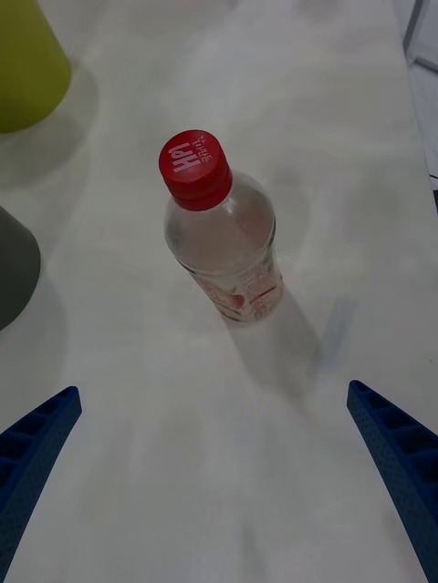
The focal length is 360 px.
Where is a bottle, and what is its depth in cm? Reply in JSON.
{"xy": [225, 233], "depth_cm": 19.0}
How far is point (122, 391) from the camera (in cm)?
35.3
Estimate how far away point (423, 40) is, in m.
1.25
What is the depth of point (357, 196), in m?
0.36
